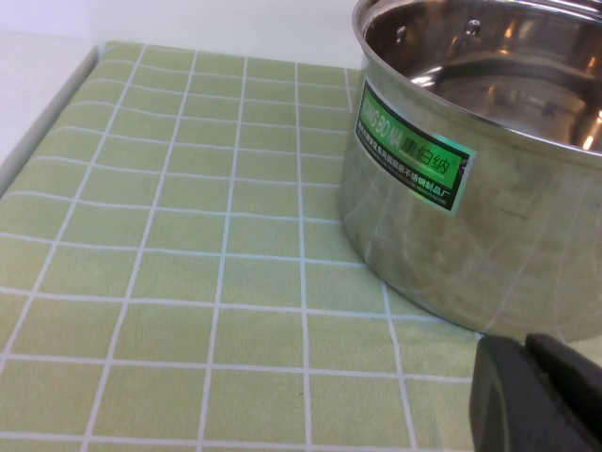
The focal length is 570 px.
Is distance camera to the pot at <480, 180> smaller than 0.62 m? Return a boolean. True
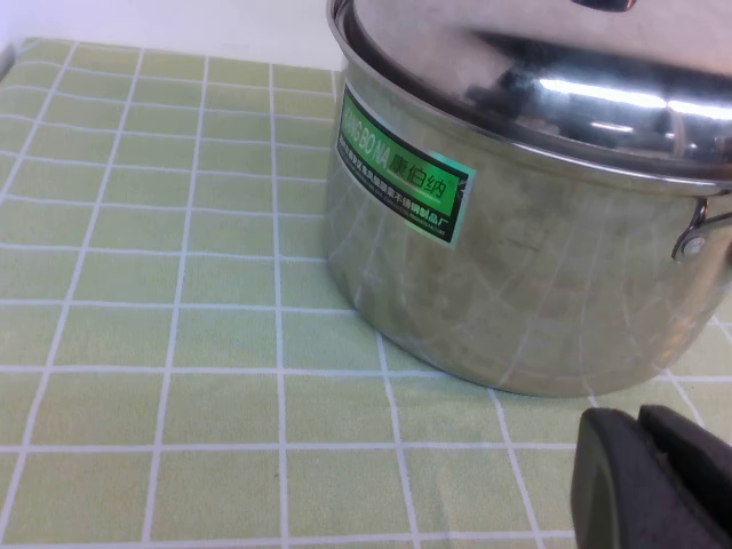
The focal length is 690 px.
Is distance camera to the lid at <549, 68> smaller than 0.1 m? Return a boolean. False
